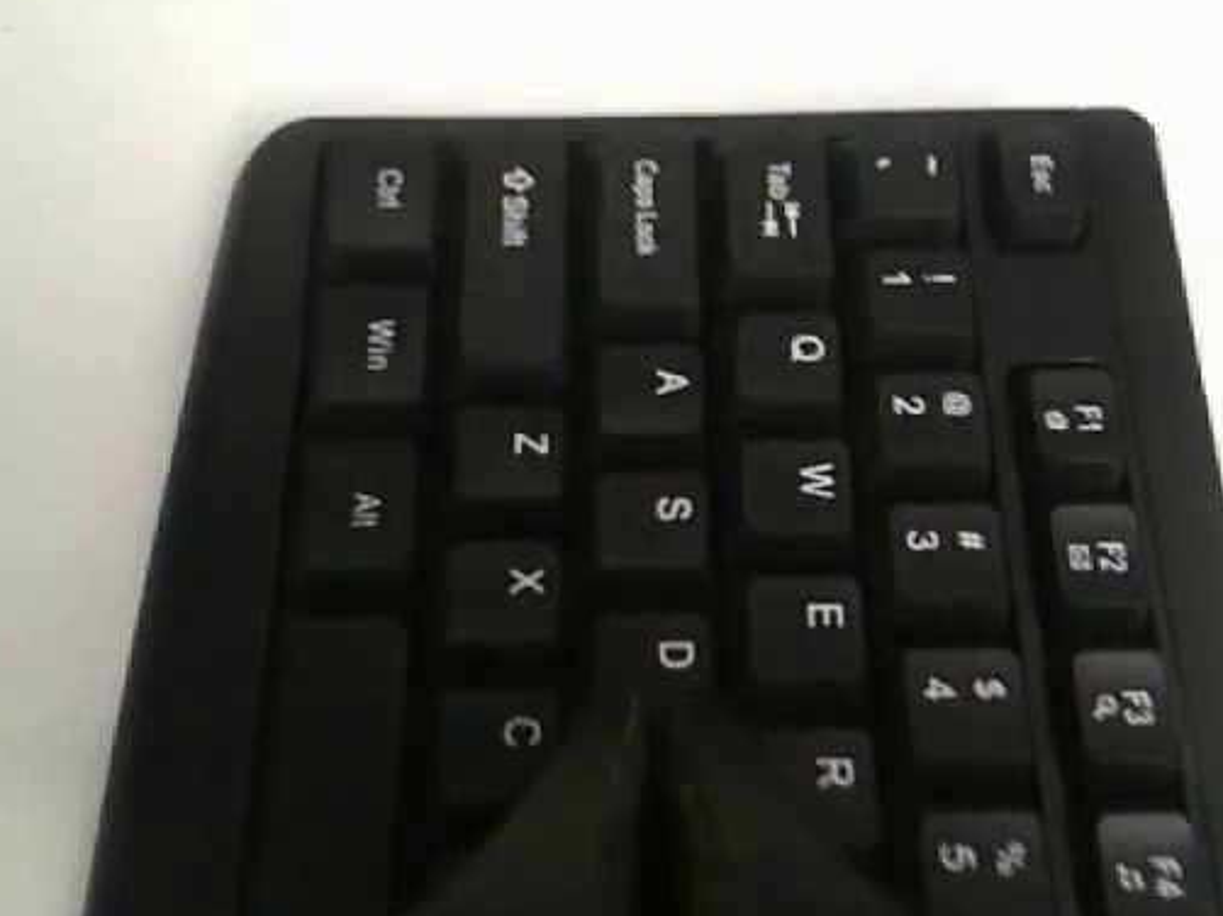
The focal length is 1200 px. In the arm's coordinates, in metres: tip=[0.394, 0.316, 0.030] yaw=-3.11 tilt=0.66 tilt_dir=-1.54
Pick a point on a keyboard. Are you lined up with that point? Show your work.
Keyboard: pixel (800, 417)
Spot straight below the gripper: (648, 844)
Offset right in the picture ≈ 0.020 m
Offset up in the picture ≈ 0.055 m
Picture right, in the arm's axes = (cos(yaw), sin(yaw)) = (cos(-3.11), sin(-3.11)) = (-1.000, -0.032)
Picture up, in the arm's axes = (-sin(yaw), cos(yaw)) = (0.032, -1.000)
Move = offset right · picture right + offset up · picture up = 0.020 · (-1.000, -0.032) + 0.055 · (0.032, -1.000) = (-0.018, -0.056) m
Target = tip + move = (0.394, 0.316) + (-0.018, -0.056) = (0.376, 0.260) m
Length of the move = √((-0.018)² + (-0.056)²) = 0.059 m
Lined up (within 0.02 m)? 0.059 ≥ 0.02, so no
